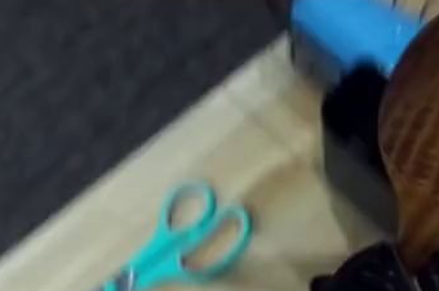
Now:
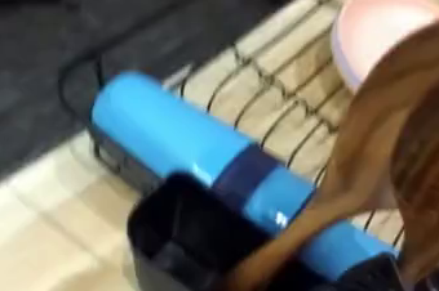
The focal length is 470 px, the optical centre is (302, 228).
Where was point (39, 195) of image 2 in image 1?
[247, 97]
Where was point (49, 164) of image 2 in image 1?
[255, 69]
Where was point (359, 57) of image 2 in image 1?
out of view
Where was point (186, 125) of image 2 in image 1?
[371, 16]
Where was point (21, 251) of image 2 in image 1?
[235, 145]
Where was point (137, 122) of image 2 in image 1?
[328, 20]
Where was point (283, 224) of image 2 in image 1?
out of view
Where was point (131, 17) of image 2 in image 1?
out of view
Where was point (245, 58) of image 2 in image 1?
out of view
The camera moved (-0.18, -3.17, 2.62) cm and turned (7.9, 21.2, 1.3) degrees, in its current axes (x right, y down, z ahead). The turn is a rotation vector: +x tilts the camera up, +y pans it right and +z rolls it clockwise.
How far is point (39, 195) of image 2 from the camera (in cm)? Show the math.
Match in image 1: (247, 97)
Lens distortion: small
Corrected for the turn = (247, 97) rotated by (-7.9, -21.2, -1.3) degrees = (55, 157)
Shift in y = 157 - 195 = -38 px
Pixels from centre = 157 - 228 = -71 px
Depth = (focal length * move down - pixels from centre * move ahead) / shift = (470 * (-3.17) - (-71) * 2.62) / (-38) = (-1489.9 - (-186.02)) / (-38) = -1303.88 / (-38) = 34.3 cm
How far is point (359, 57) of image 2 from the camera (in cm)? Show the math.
Match in image 1: out of view, so can't triangulate
Estimated depth ~ 46.1 cm
